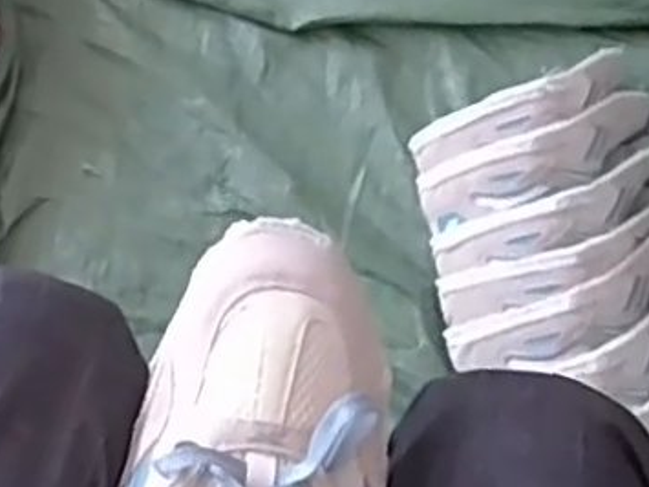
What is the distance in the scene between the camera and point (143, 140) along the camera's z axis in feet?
2.908

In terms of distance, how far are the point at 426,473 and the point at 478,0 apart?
0.593 meters

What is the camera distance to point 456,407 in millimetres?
434

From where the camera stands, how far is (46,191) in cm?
85.6

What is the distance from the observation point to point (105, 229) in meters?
0.857

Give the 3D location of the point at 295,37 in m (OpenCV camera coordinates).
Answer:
(-0.028, -0.186, 0.932)

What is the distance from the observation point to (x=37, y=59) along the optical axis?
2.962ft

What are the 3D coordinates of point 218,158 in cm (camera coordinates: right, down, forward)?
(-9.3, -7.4, 88.7)

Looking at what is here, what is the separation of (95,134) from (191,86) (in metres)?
0.096

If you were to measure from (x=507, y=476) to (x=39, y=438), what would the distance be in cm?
17.8

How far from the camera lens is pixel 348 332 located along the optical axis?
40.4cm

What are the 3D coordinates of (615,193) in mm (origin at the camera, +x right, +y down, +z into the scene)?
(210, -38, 788)

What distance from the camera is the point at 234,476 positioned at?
1.243 ft

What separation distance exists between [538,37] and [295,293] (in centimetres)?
63.8

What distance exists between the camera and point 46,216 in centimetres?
85.2

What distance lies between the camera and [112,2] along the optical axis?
926mm

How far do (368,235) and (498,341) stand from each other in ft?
0.589
